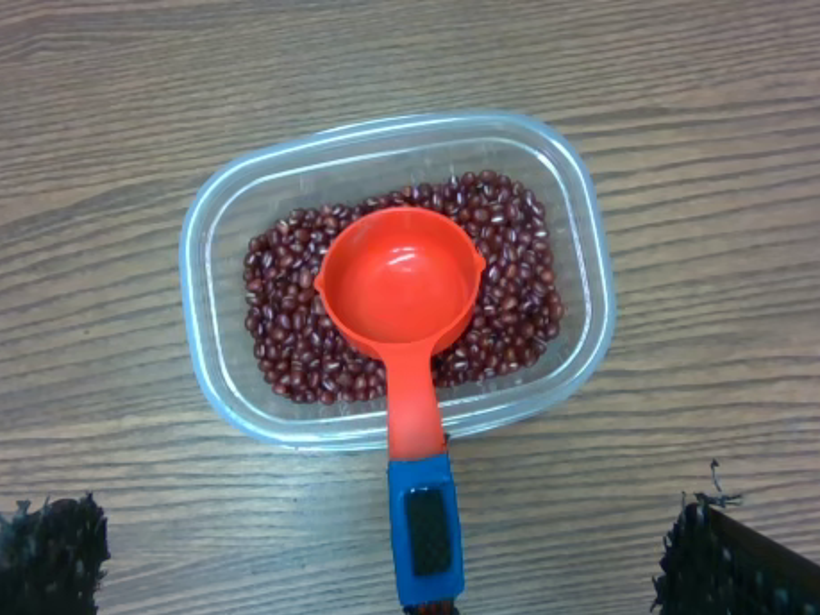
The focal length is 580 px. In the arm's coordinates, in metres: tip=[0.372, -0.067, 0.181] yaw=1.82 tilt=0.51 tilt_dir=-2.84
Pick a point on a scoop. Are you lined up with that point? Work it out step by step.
Scoop: pixel (401, 294)
Going straight down, the gripper lands at: (402, 446)
Offset right in the image ≈ -0.001 m
Offset up in the image ≈ 0.059 m
Image right, in the arm's axes = (cos(yaw), sin(yaw)) = (cos(1.82), sin(1.82)) = (-0.247, 0.969)
Image up, in the arm's axes = (-sin(yaw), cos(yaw)) = (-0.969, -0.247)
Move = offset right · image right + offset up · image up = -0.001 · (-0.247, 0.969) + 0.059 · (-0.969, -0.247) = (-0.057, -0.016) m
Goal = tip + move = (0.372, -0.067) + (-0.057, -0.016) = (0.315, -0.083) m
Length of the move = √((-0.057)² + (-0.016)²) = 0.059 m
Lined up (within 0.02 m)? 0.059 ≥ 0.02, so no
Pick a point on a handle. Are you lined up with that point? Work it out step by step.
Handle: pixel (424, 526)
Going straight down, the gripper lands at: (402, 446)
Offset right in the image ≈ 0.007 m
Offset up in the image ≈ -0.025 m
Image right, in the arm's axes = (cos(yaw), sin(yaw)) = (cos(1.82), sin(1.82)) = (-0.247, 0.969)
Image up, in the arm's axes = (-sin(yaw), cos(yaw)) = (-0.969, -0.247)
Move = offset right · image right + offset up · image up = 0.007 · (-0.247, 0.969) + (-0.025) · (-0.969, -0.247) = (0.022, 0.013) m
Goal = tip + move = (0.372, -0.067) + (0.022, 0.013) = (0.394, -0.054) m
Length of the move = √(0.022² + 0.013²) = 0.026 m
Lined up (within 0.02 m)? 0.026 ≥ 0.02, so no
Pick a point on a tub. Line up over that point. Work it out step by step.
Tub: pixel (585, 233)
Going straight down, the gripper lands at: (402, 446)
Offset right in the image ≈ 0.067 m
Offset up in the image ≈ 0.077 m
Image right, in the arm's axes = (cos(yaw), sin(yaw)) = (cos(1.82), sin(1.82)) = (-0.247, 0.969)
Image up, in the arm's axes = (-sin(yaw), cos(yaw)) = (-0.969, -0.247)
Move = offset right · image right + offset up · image up = 0.067 · (-0.247, 0.969) + 0.077 · (-0.969, -0.247) = (-0.091, 0.046) m
Goal = tip + move = (0.372, -0.067) + (-0.091, 0.046) = (0.281, -0.021) m
Length of the move = √((-0.091)² + 0.046²) = 0.102 m
Lined up to begin with (within 0.02 m)? 0.102 ≥ 0.02, so no
